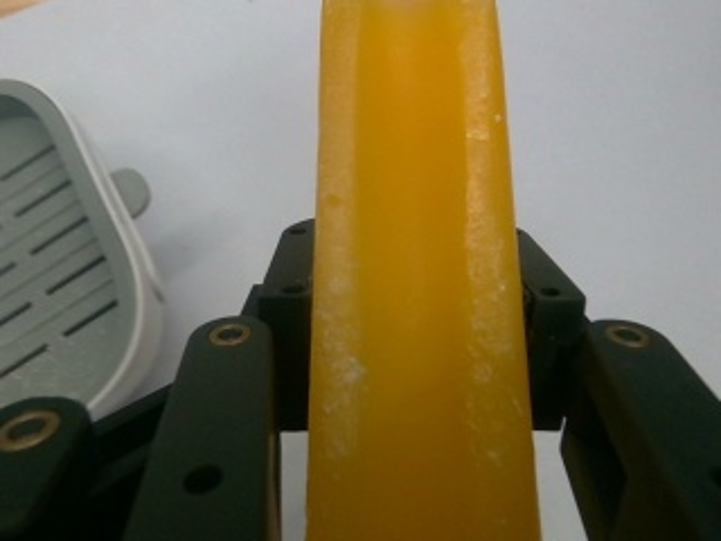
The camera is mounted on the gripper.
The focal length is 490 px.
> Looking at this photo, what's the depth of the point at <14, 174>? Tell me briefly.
I'd say 0.177 meters.
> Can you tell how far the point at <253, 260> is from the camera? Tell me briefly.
Maybe 0.211 meters.
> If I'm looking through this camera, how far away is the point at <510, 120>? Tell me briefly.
Around 0.243 meters.
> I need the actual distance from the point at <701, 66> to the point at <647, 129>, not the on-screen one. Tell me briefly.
Roughly 0.058 meters in a straight line.
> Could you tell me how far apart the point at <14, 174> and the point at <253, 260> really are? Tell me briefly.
Roughly 0.091 meters.
